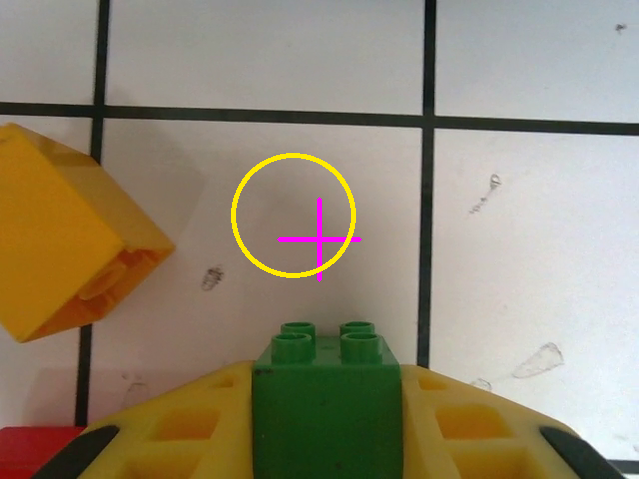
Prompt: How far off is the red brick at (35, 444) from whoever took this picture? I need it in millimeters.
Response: 107

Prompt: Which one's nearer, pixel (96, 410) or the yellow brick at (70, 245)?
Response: yellow brick at (70, 245)

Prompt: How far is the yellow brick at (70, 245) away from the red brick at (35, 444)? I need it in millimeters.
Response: 63

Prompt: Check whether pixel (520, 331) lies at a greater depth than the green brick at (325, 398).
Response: yep

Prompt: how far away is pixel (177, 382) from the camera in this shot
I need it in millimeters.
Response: 115

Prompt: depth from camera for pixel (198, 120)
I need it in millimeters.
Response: 118

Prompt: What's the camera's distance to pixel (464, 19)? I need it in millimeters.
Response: 119

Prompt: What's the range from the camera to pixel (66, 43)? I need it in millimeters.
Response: 119

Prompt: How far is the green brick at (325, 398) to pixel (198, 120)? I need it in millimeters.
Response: 87

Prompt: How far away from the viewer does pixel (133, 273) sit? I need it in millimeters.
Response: 107

